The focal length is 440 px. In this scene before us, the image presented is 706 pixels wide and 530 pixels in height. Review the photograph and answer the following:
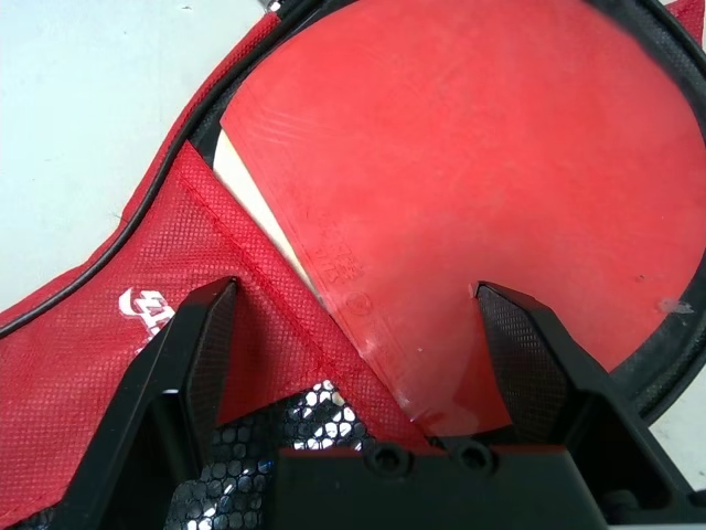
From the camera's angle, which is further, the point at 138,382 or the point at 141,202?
the point at 141,202

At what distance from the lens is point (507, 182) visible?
0.140 m

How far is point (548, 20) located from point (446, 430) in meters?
0.141

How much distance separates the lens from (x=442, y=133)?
143mm

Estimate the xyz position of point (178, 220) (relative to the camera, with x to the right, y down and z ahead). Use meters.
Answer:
(-0.052, -0.014, 0.133)

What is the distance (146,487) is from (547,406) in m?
0.078

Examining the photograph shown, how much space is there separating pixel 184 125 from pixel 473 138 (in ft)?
0.308

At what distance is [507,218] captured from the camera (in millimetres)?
137

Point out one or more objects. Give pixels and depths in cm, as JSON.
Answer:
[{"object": "ping-pong paddle", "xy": [463, 188], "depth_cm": 13.8}]

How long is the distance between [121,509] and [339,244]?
0.088 metres

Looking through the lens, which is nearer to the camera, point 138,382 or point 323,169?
point 138,382

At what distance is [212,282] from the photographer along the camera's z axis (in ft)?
0.391

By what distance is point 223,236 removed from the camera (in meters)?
0.132

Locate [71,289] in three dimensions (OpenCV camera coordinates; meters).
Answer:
(-0.083, 0.008, 0.130)

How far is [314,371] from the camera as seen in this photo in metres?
0.128

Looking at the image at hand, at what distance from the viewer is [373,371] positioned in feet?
0.421

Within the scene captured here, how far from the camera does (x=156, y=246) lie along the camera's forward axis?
13.2 centimetres
